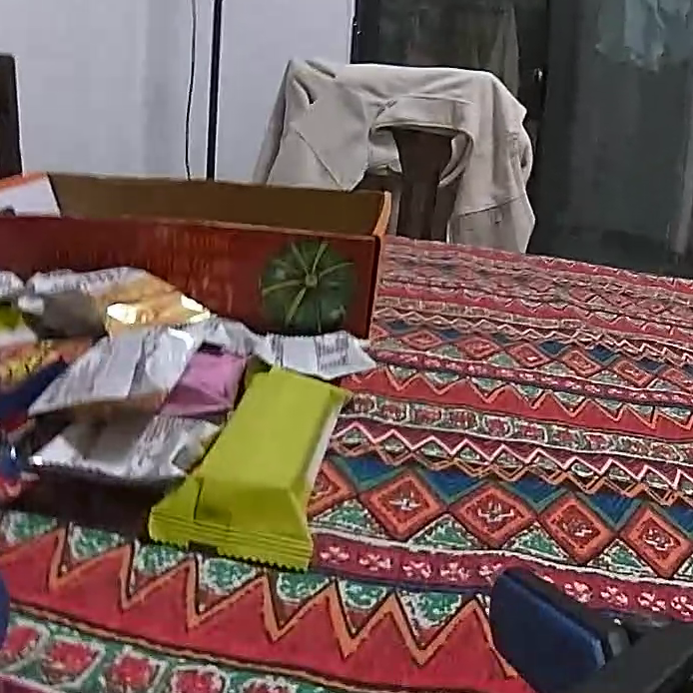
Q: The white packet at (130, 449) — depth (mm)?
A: 271 millimetres.
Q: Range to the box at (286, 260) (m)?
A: 0.425 metres.
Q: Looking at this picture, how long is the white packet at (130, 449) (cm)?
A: 6.2 centimetres.
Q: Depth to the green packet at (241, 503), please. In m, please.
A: 0.249 metres.
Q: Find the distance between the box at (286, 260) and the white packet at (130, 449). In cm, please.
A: 19.4 centimetres.
